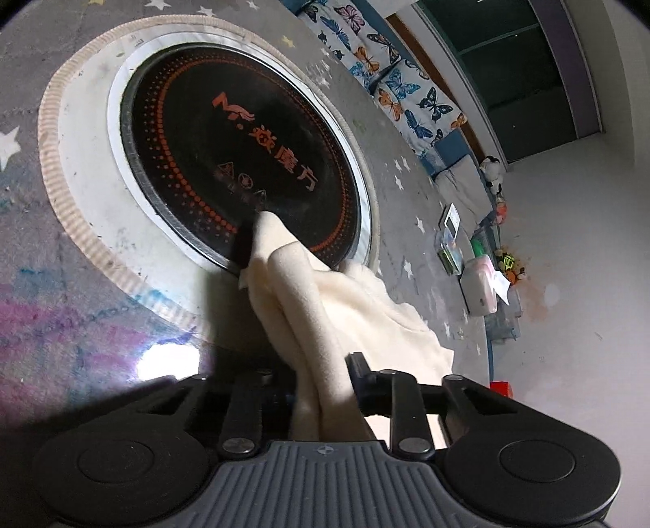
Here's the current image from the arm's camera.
(1) Give the depth of point column 520, row 292 relative to the camera. Roughly is fine. Reply in plain English.
Solution: Maybe 2.1 metres.
(2) How far into the scene is point column 467, row 91, counting from the camera? Roughly is fine. Reply in plain English.
Solution: It's roughly 2.0 metres from the lens.
(3) the camera and point column 559, row 232 more than 4.1 metres apart?
Solution: no
